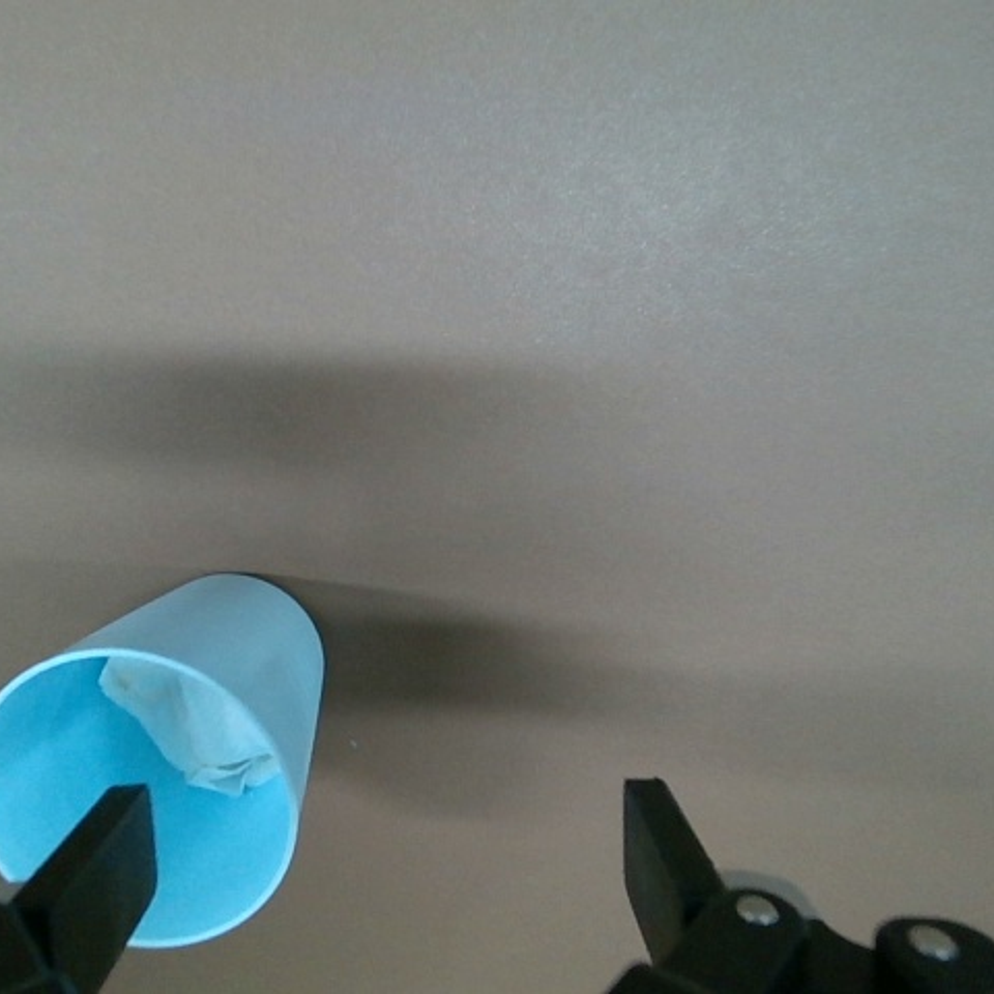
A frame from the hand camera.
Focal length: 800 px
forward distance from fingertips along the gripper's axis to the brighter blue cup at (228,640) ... 41 millimeters
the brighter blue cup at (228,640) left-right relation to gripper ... left
